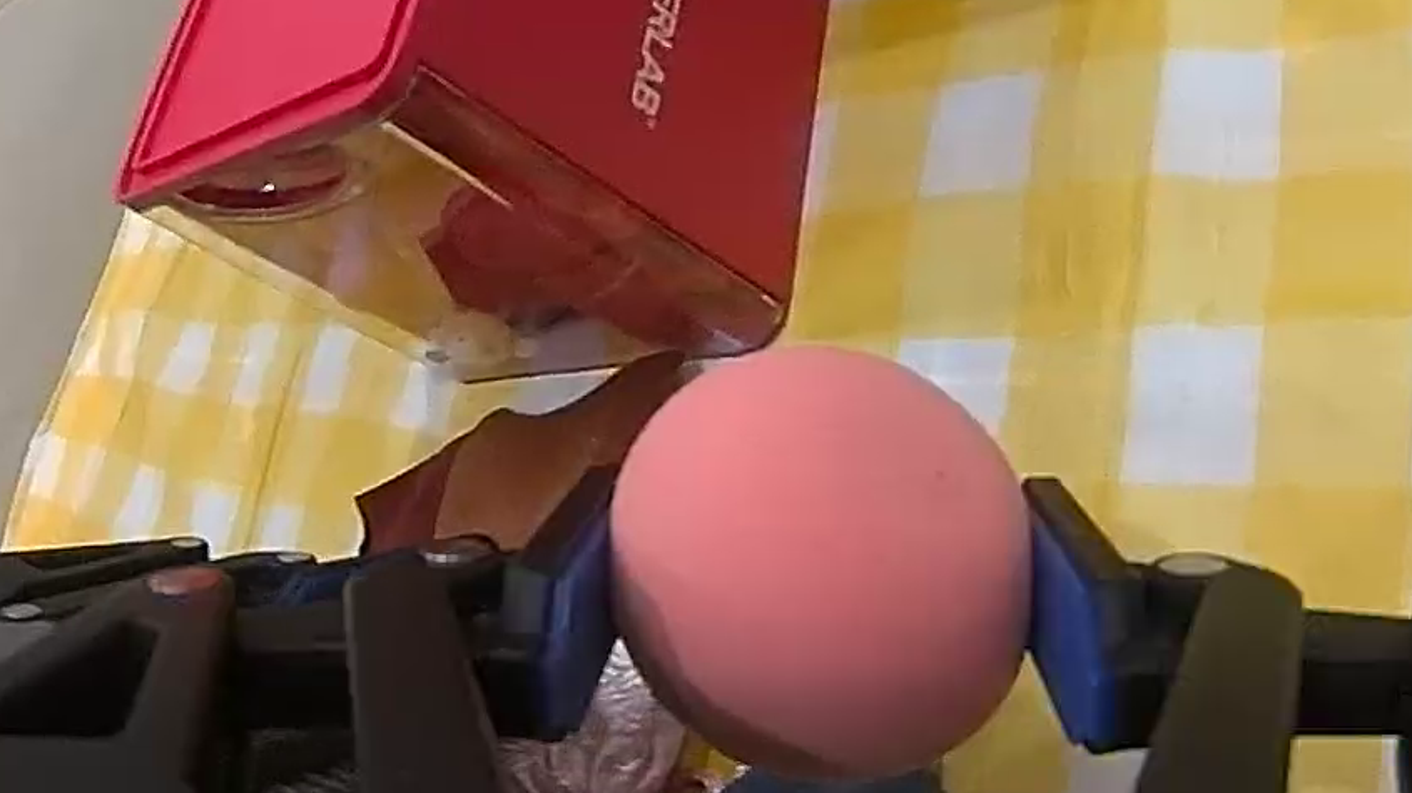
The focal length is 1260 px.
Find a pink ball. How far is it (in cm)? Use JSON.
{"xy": [824, 541], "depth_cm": 12.3}
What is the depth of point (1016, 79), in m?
0.277
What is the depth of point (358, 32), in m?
0.223
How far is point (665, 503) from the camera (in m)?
0.129
